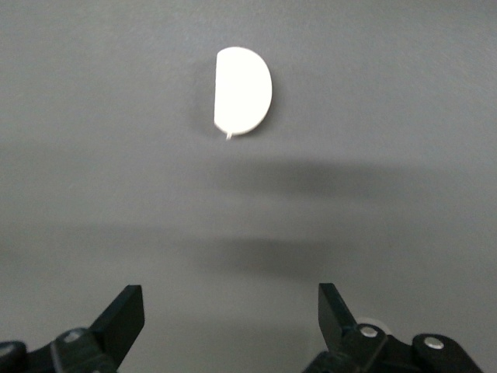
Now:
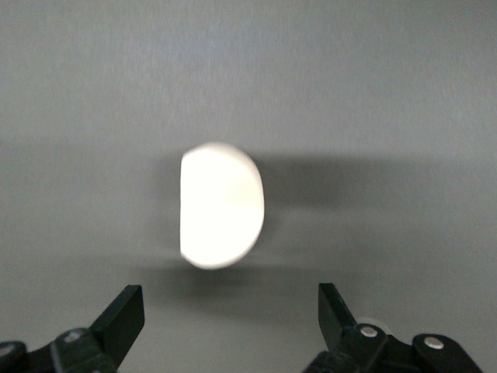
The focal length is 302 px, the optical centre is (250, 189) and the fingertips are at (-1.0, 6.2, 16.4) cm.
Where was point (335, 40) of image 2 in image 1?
out of view
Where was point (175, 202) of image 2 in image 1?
[210, 96]
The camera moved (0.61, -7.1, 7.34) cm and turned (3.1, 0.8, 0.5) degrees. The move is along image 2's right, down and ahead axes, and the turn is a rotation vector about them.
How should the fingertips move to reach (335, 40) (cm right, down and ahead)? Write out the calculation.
Match in image 1: out of view, so can't triangulate
Depth ≈ 16.0 cm
Right of the camera = (x - centre x) × depth / focal length = (335 - 250) × 16.0 / 302 = 4.5 cm
Down from the camera = (y - centre y) × depth / focal length = (40 - 189) × 16.0 / 302 = -7.9 cm
From the fingertips = (right, down, depth) - fingertips = (4.5, -7.9, 16.0) - (-1.0, 6.2, 16.4) = (5.5, -14.1, -0.4) cm
Is that point where the fingertips would close? no
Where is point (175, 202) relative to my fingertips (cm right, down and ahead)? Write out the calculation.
Match in image 1: (210, 96)
Lens distortion: small
With the camera's turn undone = (210, 96) rotated by (-3.1, -0.8, -0.5) degrees = (206, 114)
Disparity in y = 114 - 202 = -88 px
Pixels from centre = 114 - 189 = -75 px
Depth = (focal length × move down - pixels from centre × move ahead) / disparity = (302 × (-7.1) - (-75) × 7.34) / (-88) = (-2144.2 - (-550.5)) / (-88) = -1593.7 / (-88) = 18.1 cm
Right of the camera = (x - centre x) × depth / focal length = (175 - 250) × 18.1 / 302 = -4.5 cm
Down from the camera = (y - centre y) × depth / focal length = (202 - 189) × 18.1 / 302 = 0.8 cm
From the fingertips = (right, down, depth) - fingertips = (-4.5, 0.8, 18.1) - (-1.0, 6.2, 16.4) = (-3.5, -5.4, 1.7) cm
Is that point where the fingertips would close? no
